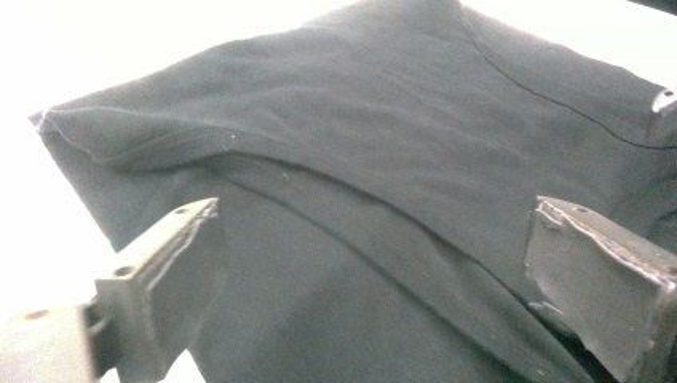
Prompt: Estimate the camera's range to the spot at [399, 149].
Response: 21.8 cm

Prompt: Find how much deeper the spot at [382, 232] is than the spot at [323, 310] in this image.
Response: 2.7 cm

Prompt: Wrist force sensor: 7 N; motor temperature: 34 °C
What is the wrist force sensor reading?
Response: The wrist force sensor reads 7 N.

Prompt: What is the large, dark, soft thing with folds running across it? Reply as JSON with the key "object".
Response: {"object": "dark cloth"}

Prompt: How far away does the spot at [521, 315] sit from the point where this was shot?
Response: 15.5 cm

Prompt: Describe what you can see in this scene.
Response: A dark piece of fabric with folds and a visible seam line is spread over a bright white surface. The worn jaws of a gripper come in from the left and right sides of the view.

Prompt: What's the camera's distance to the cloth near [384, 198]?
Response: 19.2 cm

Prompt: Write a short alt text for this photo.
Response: A robot gripper's two jaws are over a dark, folded piece of fabric on a bright white surface.

